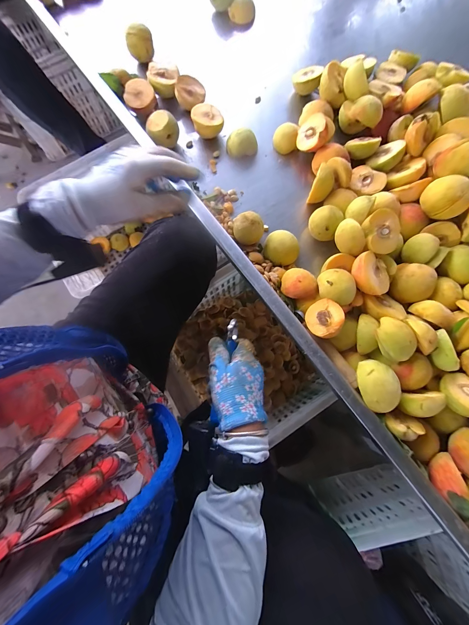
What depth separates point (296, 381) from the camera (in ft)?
2.179

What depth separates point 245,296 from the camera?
2.522 ft

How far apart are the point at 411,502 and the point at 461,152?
0.662 m

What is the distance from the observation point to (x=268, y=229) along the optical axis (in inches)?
17.60

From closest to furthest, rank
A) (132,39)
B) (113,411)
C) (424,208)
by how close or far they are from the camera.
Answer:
(113,411)
(424,208)
(132,39)

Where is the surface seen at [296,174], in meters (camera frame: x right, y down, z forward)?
(0.122, -0.273, 0.483)

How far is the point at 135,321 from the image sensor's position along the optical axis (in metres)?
0.423

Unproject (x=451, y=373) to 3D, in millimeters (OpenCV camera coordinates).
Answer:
(308, 87, 348)

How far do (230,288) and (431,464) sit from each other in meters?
0.522

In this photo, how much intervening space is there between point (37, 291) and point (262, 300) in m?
0.479

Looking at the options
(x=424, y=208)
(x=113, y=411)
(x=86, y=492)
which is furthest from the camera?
(x=424, y=208)

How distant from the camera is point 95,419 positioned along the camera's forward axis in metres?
0.234

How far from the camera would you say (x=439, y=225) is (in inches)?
15.80

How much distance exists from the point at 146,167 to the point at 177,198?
0.046m

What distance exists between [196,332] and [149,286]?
0.231 metres

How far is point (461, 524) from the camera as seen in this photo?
290 millimetres

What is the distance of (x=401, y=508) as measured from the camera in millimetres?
507

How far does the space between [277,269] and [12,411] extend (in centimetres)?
36.4

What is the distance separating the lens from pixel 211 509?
0.253 m

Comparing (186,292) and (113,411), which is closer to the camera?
(113,411)

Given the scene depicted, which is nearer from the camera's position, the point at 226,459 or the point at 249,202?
the point at 226,459

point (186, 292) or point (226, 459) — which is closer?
point (226, 459)

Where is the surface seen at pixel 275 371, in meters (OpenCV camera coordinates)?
(0.105, 0.152, 0.629)
